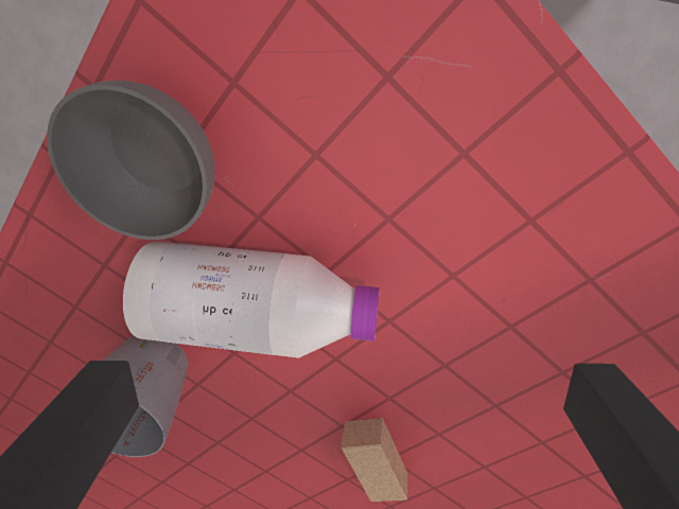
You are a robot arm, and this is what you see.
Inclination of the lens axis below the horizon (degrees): 55
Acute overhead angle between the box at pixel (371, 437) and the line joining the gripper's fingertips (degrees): 71
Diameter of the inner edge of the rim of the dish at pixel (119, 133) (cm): 7.6
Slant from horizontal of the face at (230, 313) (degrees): 26
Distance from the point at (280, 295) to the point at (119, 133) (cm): 12.4
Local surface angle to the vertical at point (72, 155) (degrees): 11
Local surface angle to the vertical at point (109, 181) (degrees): 33
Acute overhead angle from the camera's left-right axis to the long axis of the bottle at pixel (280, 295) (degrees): 1
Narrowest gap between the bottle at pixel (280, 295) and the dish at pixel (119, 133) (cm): 0.9
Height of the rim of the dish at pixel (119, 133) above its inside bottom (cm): 3.0
